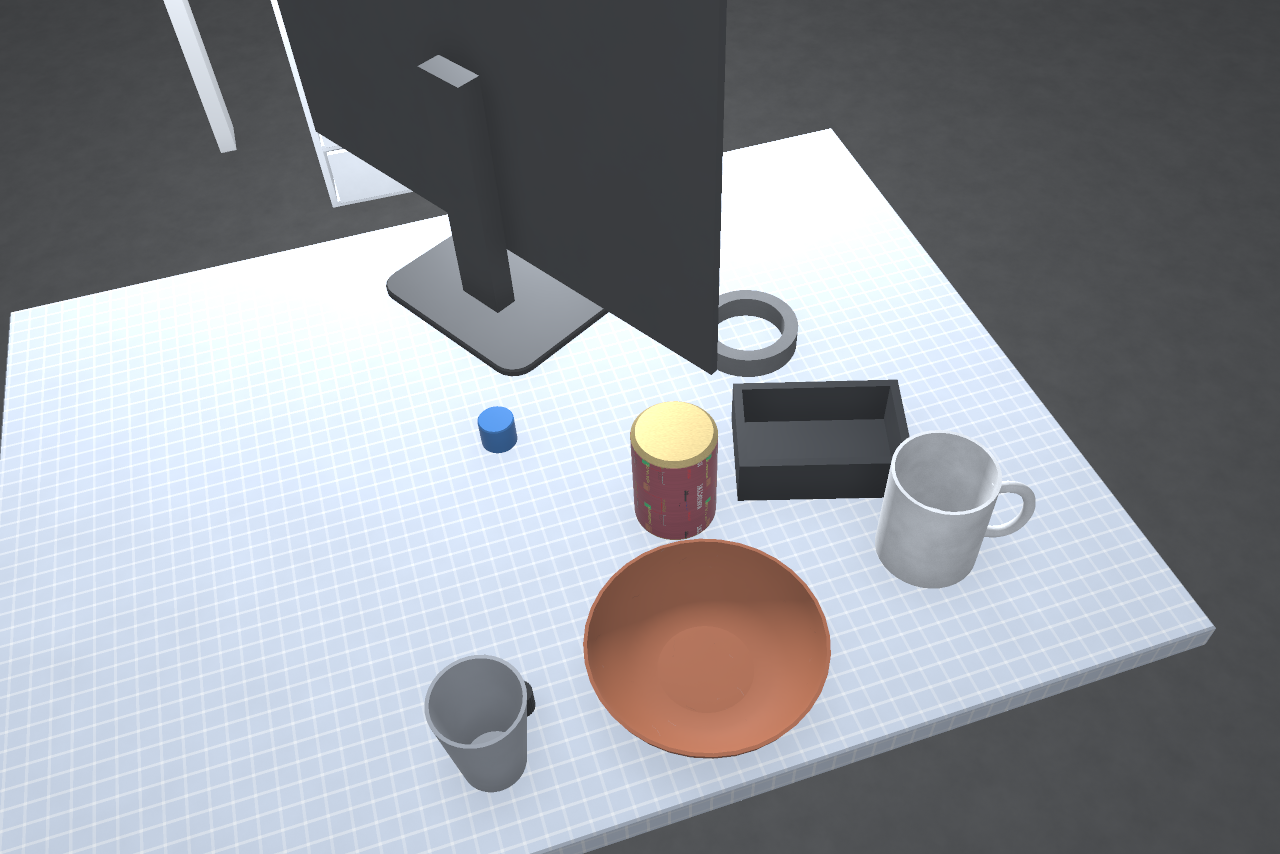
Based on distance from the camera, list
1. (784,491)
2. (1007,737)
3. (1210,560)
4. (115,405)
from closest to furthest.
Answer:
(784,491)
(115,405)
(1007,737)
(1210,560)

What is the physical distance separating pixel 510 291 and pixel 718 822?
875mm

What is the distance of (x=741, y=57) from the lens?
9.692ft

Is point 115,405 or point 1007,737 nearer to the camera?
point 115,405

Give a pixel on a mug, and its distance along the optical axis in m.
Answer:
(943, 485), 0.976 m

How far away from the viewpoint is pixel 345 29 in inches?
43.57

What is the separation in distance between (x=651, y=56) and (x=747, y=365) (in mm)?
371

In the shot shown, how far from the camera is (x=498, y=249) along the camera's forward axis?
3.704ft

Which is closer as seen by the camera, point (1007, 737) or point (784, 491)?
point (784, 491)

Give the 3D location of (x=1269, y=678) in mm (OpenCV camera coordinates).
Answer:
(979, 391, 1733)

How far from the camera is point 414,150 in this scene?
45.44 inches

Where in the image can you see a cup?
[479, 716]

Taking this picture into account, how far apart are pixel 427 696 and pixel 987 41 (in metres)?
2.714

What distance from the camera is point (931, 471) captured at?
966 millimetres

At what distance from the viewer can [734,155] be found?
4.484 feet

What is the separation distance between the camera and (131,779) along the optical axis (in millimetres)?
863

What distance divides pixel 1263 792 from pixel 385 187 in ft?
6.823

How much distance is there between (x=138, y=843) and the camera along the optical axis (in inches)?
32.68

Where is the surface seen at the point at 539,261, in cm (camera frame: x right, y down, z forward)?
(-10.0, -16.5, 111.0)
